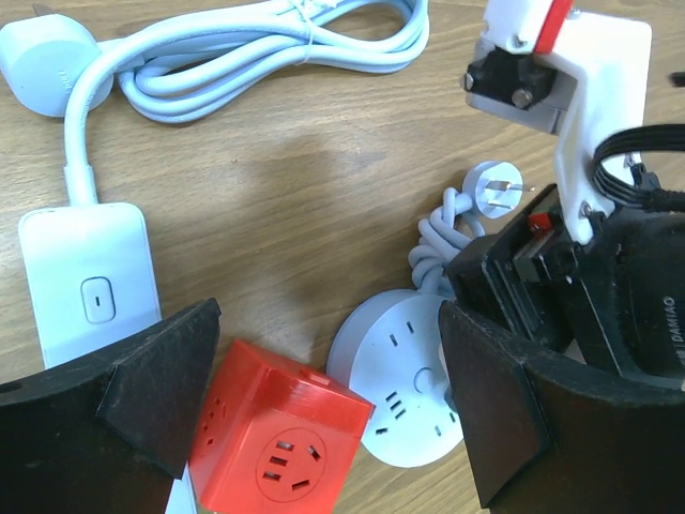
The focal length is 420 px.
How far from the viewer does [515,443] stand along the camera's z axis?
86 mm

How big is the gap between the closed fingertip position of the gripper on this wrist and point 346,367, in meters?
0.084

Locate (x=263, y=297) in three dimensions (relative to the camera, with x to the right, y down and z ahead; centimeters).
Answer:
(-4.4, 1.8, 22.7)

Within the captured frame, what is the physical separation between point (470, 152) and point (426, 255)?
9.0 centimetres

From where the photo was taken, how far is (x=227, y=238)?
21.7 centimetres

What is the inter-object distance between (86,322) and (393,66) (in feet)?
0.687

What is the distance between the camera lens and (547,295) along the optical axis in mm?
141

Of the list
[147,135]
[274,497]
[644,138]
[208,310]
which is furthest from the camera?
[147,135]

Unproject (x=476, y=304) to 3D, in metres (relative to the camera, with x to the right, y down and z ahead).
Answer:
(0.044, 0.014, 0.139)

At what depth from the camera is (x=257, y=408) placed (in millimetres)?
168

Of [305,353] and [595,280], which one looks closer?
[595,280]

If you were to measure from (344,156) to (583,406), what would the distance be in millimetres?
206

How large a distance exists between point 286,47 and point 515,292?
0.157 m

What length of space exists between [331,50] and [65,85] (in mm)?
122

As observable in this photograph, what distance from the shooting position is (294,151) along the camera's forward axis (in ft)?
0.762

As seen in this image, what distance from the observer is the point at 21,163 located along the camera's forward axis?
0.177 meters

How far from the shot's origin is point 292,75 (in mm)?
230

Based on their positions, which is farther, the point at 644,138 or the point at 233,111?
the point at 233,111

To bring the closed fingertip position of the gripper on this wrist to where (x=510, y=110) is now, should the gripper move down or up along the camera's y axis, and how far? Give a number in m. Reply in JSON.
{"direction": "up", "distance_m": 0.066}

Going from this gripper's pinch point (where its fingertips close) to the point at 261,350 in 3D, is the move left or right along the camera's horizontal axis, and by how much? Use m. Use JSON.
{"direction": "left", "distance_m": 0.035}

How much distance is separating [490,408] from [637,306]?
64 mm

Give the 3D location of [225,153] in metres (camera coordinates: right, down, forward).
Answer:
(-0.062, -0.056, 0.215)

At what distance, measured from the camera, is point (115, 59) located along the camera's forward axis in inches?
6.43

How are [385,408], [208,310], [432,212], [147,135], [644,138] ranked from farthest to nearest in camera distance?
[432,212], [385,408], [147,135], [208,310], [644,138]

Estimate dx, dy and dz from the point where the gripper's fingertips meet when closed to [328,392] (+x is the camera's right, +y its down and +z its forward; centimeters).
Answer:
(-0.2, 3.9, 3.0)

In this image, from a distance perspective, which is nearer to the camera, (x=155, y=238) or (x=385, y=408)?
(x=155, y=238)

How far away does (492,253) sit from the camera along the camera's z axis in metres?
0.132
